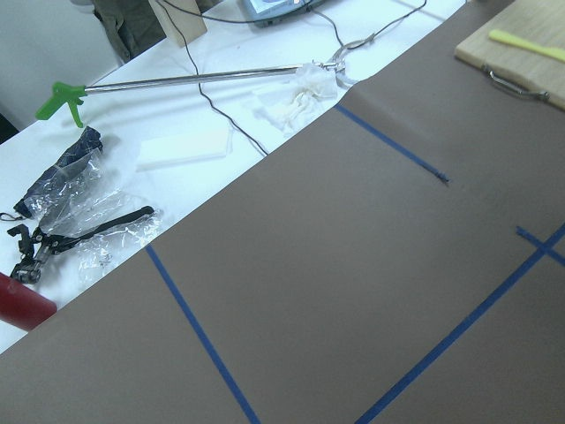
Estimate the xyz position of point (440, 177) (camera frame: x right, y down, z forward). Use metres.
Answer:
(0.231, -0.053, 0.600)

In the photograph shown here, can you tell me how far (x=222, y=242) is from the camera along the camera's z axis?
0.63 metres

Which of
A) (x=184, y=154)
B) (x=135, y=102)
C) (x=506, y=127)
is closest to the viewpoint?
(x=506, y=127)

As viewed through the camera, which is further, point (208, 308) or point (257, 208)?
point (257, 208)

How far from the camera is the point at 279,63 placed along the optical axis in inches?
39.21

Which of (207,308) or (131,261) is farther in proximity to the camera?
(131,261)

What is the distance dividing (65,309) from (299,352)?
371mm

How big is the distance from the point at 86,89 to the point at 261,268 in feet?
2.29

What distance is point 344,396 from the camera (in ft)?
1.54

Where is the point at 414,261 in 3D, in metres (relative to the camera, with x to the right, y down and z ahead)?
(0.173, 0.061, 0.540)

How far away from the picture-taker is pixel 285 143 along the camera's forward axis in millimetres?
703

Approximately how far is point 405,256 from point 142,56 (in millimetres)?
963

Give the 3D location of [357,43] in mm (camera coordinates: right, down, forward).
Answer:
(177, -401, 965)

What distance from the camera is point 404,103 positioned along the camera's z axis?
2.278ft

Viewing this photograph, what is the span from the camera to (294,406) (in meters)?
0.48

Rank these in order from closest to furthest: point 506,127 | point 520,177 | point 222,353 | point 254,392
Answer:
point 254,392, point 222,353, point 520,177, point 506,127

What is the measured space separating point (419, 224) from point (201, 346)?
1.108 ft

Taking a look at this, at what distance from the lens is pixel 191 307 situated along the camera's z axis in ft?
1.90

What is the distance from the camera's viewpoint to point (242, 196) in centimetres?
66.5

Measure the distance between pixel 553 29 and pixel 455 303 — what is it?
517 millimetres

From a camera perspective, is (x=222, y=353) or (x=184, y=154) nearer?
(x=222, y=353)

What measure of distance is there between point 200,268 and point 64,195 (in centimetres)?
44.7

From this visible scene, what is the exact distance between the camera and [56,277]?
788 mm
